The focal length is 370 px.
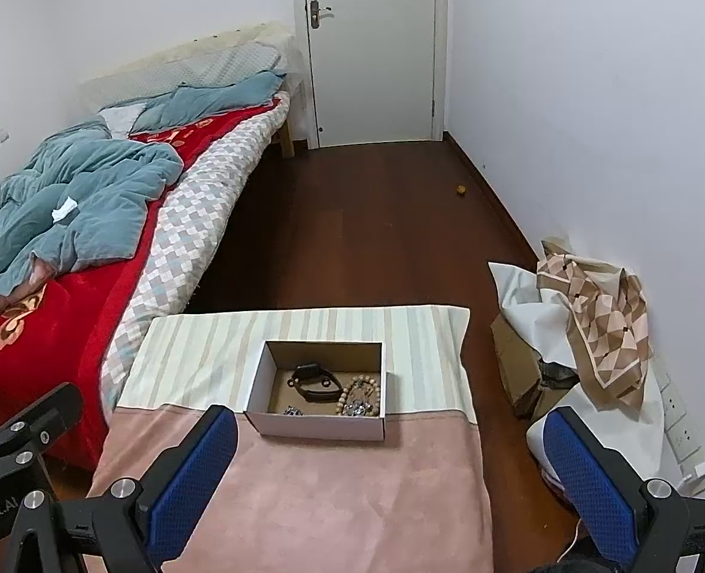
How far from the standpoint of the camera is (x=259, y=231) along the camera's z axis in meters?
1.72

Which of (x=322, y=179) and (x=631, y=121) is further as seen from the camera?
(x=322, y=179)

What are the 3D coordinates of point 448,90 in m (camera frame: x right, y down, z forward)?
(0.605, -1.316, 2.154)

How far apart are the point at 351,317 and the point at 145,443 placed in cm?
41.4

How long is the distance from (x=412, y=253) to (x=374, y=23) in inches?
60.71

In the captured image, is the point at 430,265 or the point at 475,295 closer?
the point at 475,295

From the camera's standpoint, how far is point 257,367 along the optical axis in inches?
19.48

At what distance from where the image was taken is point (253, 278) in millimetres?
1465

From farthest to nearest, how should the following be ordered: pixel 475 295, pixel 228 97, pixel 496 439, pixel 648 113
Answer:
pixel 228 97 → pixel 475 295 → pixel 496 439 → pixel 648 113

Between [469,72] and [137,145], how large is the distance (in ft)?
5.44

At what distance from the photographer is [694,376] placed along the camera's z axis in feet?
1.66

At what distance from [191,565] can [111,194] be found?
35.49 inches

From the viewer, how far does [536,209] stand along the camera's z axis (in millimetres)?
1257

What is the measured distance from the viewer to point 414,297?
131.6 centimetres

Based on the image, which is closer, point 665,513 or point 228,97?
point 665,513

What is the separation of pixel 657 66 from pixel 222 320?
1.07 metres

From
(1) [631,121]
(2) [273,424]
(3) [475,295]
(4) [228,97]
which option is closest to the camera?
(2) [273,424]

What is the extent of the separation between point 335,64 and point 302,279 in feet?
4.98

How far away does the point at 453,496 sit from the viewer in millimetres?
400

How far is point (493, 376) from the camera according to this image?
1030 millimetres

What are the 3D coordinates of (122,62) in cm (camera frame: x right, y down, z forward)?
(-162.7, -154.1, 183.0)

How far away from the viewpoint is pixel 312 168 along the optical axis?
2.22 metres

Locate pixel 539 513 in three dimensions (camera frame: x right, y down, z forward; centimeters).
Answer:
(44.8, 55.9, 69.7)
